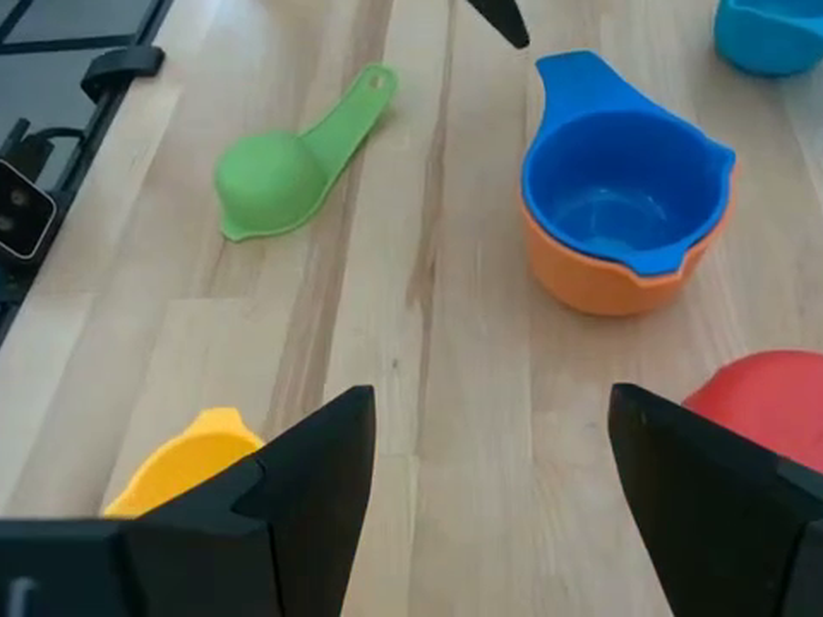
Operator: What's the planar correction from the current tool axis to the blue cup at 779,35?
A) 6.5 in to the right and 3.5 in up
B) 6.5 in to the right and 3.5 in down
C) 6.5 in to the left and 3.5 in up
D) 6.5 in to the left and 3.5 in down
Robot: A
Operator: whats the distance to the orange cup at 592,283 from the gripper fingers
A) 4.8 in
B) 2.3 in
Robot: A
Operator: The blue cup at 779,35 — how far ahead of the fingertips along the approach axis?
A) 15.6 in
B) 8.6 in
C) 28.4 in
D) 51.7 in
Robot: B
